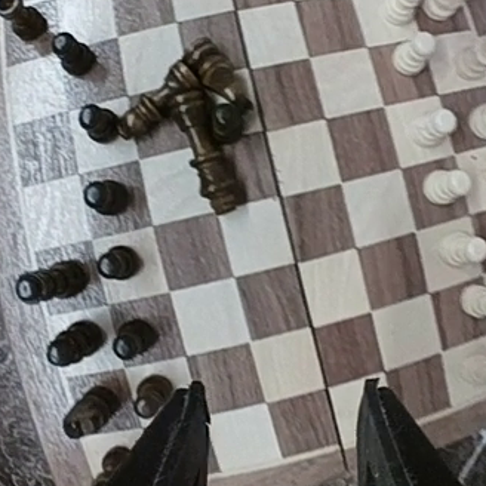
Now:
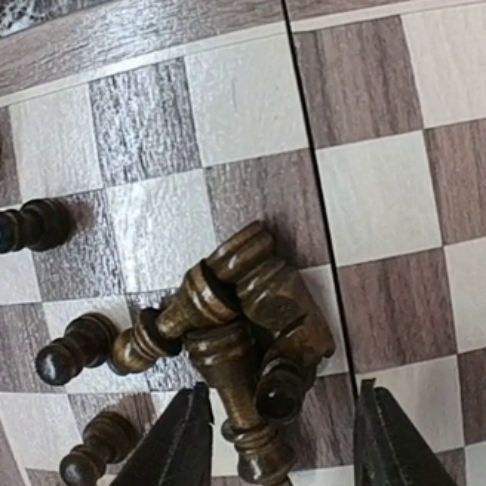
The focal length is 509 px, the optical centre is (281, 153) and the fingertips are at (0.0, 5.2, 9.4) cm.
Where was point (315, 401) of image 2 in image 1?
[244, 153]
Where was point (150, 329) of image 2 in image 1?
[148, 98]
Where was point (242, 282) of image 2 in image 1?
[201, 64]
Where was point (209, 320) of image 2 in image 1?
[184, 85]
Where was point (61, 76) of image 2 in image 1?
out of view
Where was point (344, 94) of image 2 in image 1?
out of view
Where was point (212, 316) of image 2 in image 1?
[186, 82]
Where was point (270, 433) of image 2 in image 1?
[218, 156]
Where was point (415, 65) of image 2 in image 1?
out of view
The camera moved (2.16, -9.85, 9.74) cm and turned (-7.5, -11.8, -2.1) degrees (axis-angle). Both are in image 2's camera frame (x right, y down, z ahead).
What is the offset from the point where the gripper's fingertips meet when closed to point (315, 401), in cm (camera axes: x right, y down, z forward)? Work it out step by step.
Match in image 1: (244, 153)
Lens distortion: significant, but it mostly cancels in the depth
With the camera's turn undone = (244, 153) rotated by (7.5, 11.8, 2.1) degrees = (351, 86)
Disparity in y = 86 − 401 = -315 px
Pixels from centre = 86 − 153 = -67 px
Depth = (focal length × move down − pixels from centre × move ahead) / disparity = (509 × (-9.85) − (-67) × 9.74) / (-315) = (-5013.65 − (-652.58)) / (-315) = -4361.07 / (-315) = 13.8 cm
Right of the camera ≈ 1.0 cm
Down from the camera ≈ 7.3 cm
Offset = (right, down, depth) − fingertips = (1.0, 7.3, 13.8) − (0.0, 5.2, 9.4) = (1.0, 2.1, 4.4) cm
Between the fingers? no
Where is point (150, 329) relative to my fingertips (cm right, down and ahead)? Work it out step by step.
Match in image 1: (148, 98)
Lens distortion: significant, but it mostly cancels in the depth
With the camera's turn undone = (148, 98) rotated by (7.5, 11.8, 2.1) degrees = (257, 29)
Disparity in y = 29 − 329 = -300 px
Pixels from centre = 29 − 153 = -124 px
Depth = (focal length × move down − pixels from centre × move ahead) / disparity = (509 × (-9.85) − (-124) × 9.74) / (-300) = (-5013.65 − (-1207.76)) / (-300) = -3805.89 / (-300) = 12.7 cm
Right of the camera ≈ -3.5 cm
Down from the camera ≈ 4.7 cm
Offset = (right, down, depth) − fingertips = (-3.5, 4.7, 12.7) − (0.0, 5.2, 9.4) = (-3.5, -0.5, 3.3) cm
Between the fingers? no
